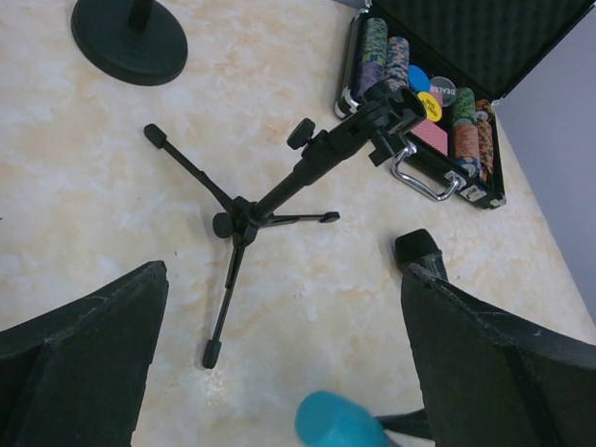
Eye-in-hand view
Prompt: Find the depth of the spot at (249, 97). Measure in mm. Format: JSON
Response: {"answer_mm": 464}

Prompt: How much more remote from the camera is the spot at (268, 61) than the spot at (111, 272)? Measure in mm. Format: JSON
Response: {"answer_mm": 195}

Prompt: Nearer to camera: the spot at (326, 61), or the spot at (182, 349)? Format: JSON
Response: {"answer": "spot at (182, 349)"}

Prompt: How far does the camera sit from the spot at (182, 412)? Measure in mm. Format: JSON
Response: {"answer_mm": 302}

Prompt: how far away is the spot at (233, 402) from the camera in this shot
Measure in mm. Format: JSON
Response: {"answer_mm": 326}

